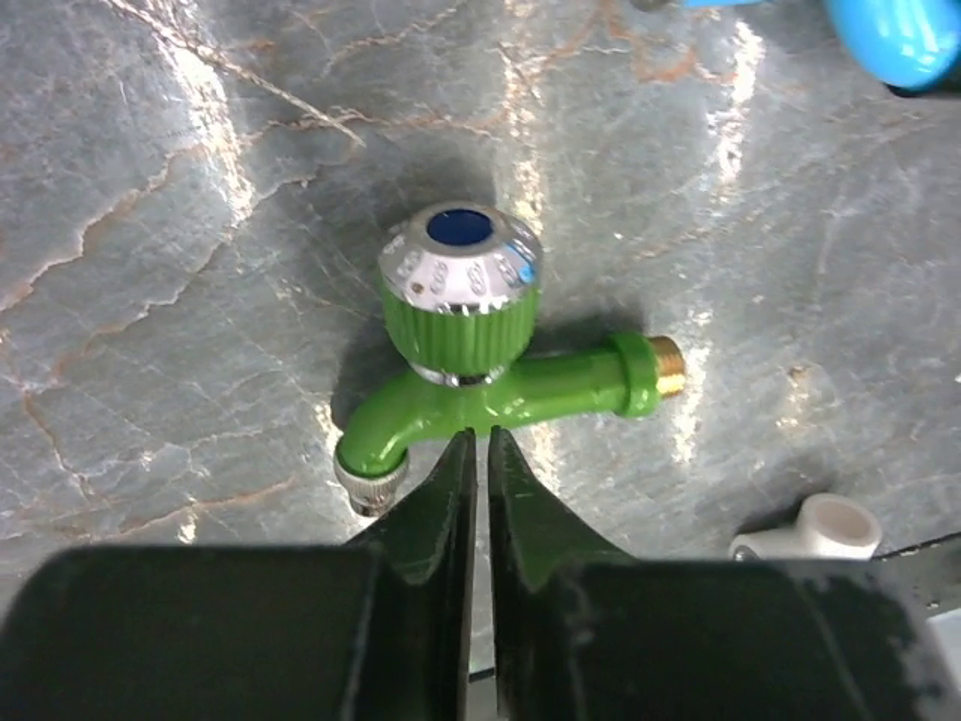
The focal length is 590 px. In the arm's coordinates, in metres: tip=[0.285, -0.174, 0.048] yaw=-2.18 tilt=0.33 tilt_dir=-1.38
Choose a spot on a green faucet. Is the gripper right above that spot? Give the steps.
Green faucet: pixel (461, 263)
Spot straight below the gripper: (469, 396)
Error right in the image ≈ -0.002 m
Error up in the image ≈ 0.045 m
Image right, in the arm's axes = (cos(yaw), sin(yaw)) = (cos(-2.18), sin(-2.18)) = (-0.572, -0.820)
Image up, in the arm's axes = (-sin(yaw), cos(yaw)) = (0.820, -0.572)
Move = error right × image right + error up × image up = -0.002 × (-0.572, -0.820) + 0.045 × (0.820, -0.572) = (0.038, -0.024) m
Target = tip + move = (0.285, -0.174) + (0.038, -0.024) = (0.323, -0.198) m
Distance to move = √(0.038² + (-0.024)²) = 0.045 m
Lined up (within 0.02 m)? 0.045 ≥ 0.02, so no
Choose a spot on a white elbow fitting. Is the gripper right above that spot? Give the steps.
White elbow fitting: pixel (835, 526)
Spot straight below the gripper: (469, 396)
Error right in the image ≈ 0.174 m
Error up in the image ≈ -0.122 m
Image right, in the arm's axes = (cos(yaw), sin(yaw)) = (cos(-2.18), sin(-2.18)) = (-0.572, -0.820)
Image up, in the arm's axes = (-sin(yaw), cos(yaw)) = (0.820, -0.572)
Move = error right × image right + error up × image up = 0.174 × (-0.572, -0.820) + (-0.122) × (0.820, -0.572) = (-0.200, -0.073) m
Target = tip + move = (0.285, -0.174) + (-0.200, -0.073) = (0.085, -0.247) m
Distance to move = √((-0.200)² + (-0.073)²) = 0.213 m
Lined up (within 0.02 m)? 0.213 ≥ 0.02, so no
